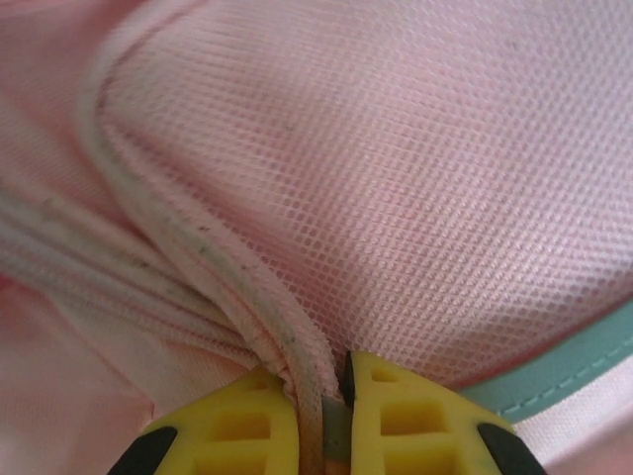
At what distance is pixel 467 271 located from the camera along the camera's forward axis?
95 millimetres

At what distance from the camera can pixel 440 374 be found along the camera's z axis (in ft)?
0.33

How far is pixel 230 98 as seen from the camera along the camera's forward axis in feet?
0.32

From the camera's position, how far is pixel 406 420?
7.0cm

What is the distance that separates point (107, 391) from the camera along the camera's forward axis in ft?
0.40

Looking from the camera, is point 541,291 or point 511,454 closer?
point 511,454

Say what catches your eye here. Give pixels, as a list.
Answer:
- pink mesh fabric (396,178)

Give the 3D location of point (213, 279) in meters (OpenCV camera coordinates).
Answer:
(-0.024, 0.009, 0.091)

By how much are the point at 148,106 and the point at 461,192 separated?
3.13 inches

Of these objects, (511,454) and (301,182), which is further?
(301,182)

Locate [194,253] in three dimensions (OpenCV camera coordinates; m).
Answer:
(-0.028, 0.003, 0.091)

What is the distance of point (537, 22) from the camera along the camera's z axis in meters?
0.09

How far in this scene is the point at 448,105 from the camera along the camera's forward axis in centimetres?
9.4

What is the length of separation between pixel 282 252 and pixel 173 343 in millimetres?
41

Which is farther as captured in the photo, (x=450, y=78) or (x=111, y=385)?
(x=111, y=385)

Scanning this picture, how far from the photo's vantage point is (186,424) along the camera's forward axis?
6.4 centimetres

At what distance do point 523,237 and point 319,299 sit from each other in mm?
52

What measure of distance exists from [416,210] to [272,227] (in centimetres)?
3.5
